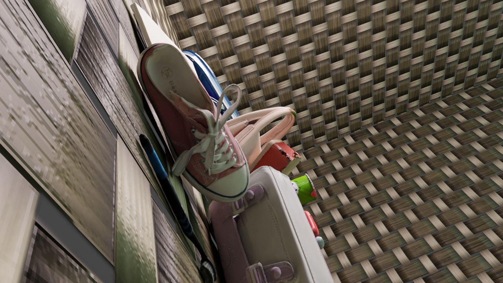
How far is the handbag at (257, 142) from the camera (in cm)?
75.1
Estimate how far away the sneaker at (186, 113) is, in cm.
45.9
